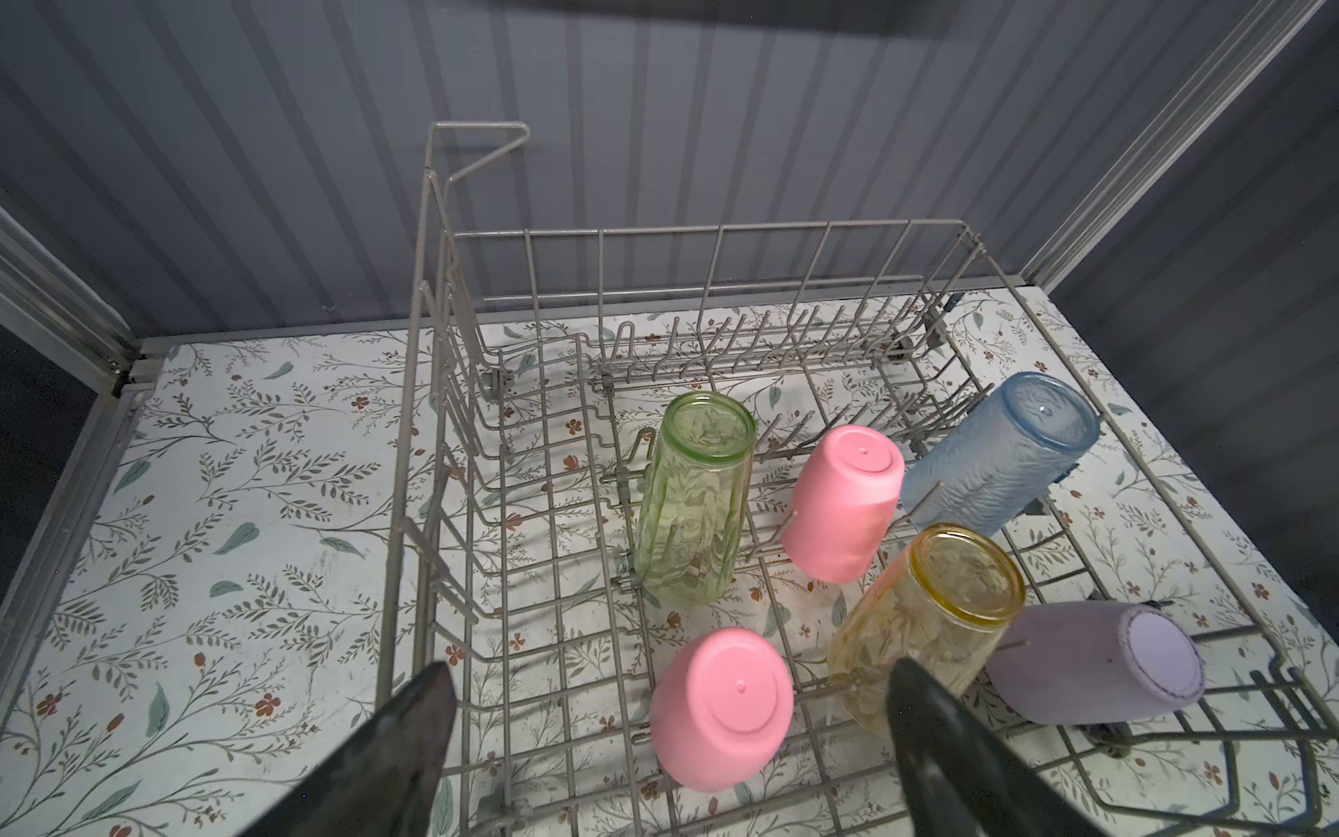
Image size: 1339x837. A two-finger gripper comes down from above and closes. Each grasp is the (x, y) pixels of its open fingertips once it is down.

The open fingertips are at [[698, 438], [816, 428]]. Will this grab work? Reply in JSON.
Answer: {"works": false, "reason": "finger_hits_object"}

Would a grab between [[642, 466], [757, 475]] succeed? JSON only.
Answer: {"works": true}

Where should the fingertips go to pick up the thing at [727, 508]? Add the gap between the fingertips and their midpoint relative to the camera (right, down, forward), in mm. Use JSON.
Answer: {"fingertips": [[641, 481], [763, 478]], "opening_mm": 81, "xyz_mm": [21, 37, 304]}

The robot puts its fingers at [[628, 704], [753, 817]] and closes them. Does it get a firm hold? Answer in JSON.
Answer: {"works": false, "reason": "slips"}

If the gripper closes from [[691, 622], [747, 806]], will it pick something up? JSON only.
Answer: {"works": true}

